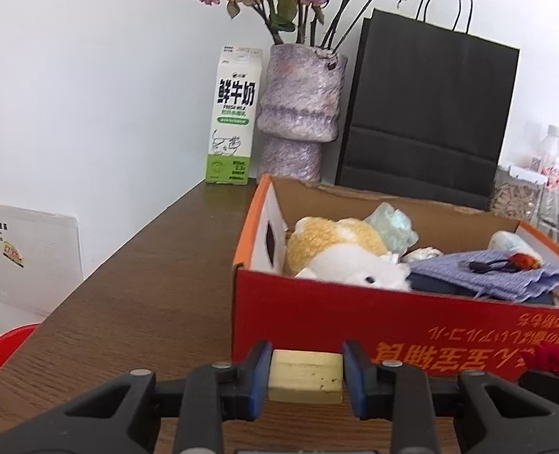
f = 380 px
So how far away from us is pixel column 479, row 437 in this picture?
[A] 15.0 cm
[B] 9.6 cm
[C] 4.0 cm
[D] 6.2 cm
D

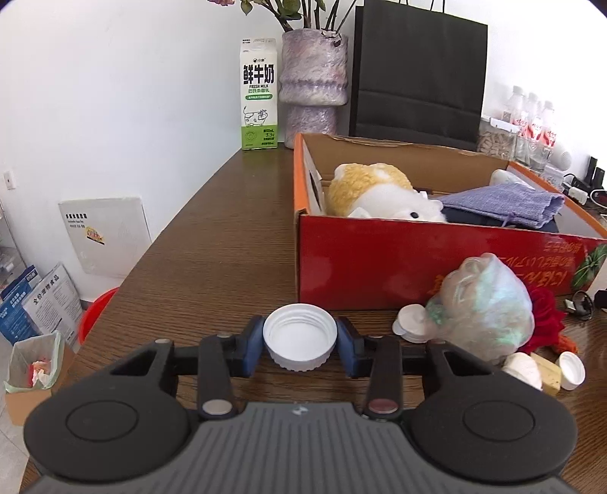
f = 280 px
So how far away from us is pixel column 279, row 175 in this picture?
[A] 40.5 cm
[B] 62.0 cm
A

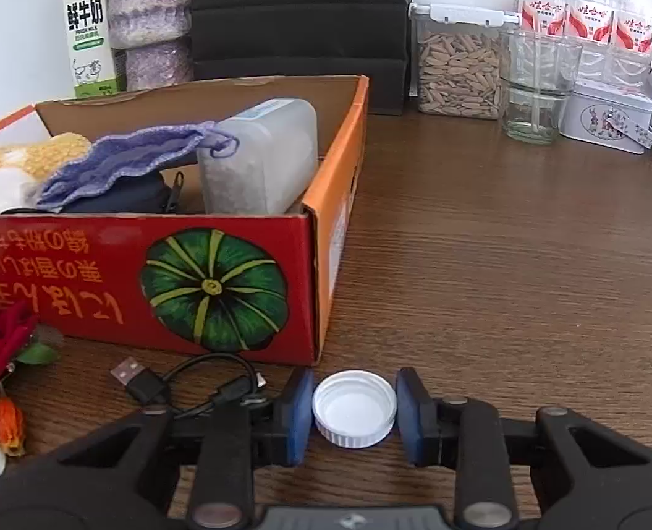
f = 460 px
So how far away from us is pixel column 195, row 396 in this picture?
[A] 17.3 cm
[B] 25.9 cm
A

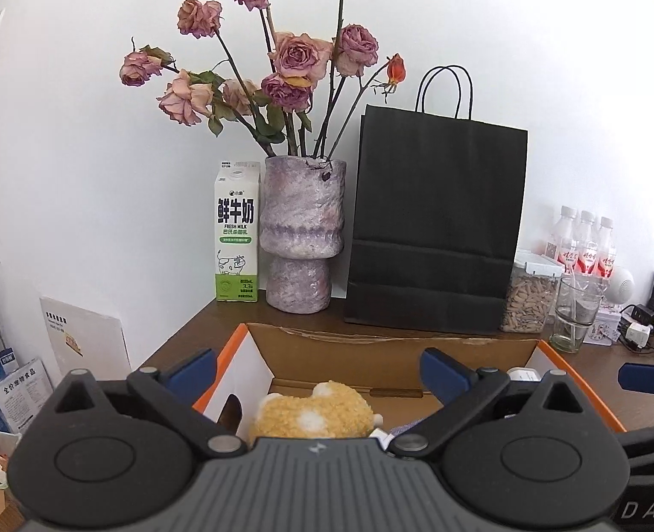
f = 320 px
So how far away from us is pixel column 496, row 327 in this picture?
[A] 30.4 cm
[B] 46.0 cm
B

